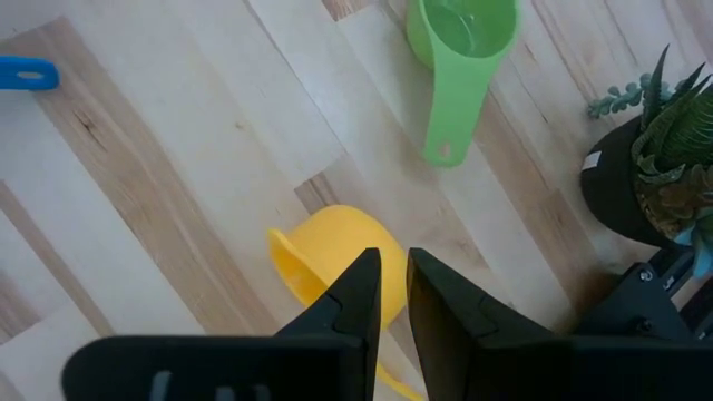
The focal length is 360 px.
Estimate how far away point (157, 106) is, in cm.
21.4
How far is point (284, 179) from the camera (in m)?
0.232
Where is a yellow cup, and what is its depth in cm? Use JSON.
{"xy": [315, 251], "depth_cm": 17.1}
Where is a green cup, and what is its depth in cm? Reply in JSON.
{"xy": [461, 31], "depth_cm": 25.7}
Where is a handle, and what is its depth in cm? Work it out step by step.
Pixel: (28, 74)
Edges: (28, 89), (30, 58)
Size in the image = sqrt((30 - 28)**2 + (89 - 58)**2) = 31 px
Physical size ~ 1.6 cm
Distance = focal length * physical size / size in the image = 360 * 1.6 / 31 = 18.6 cm
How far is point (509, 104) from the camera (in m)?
0.281
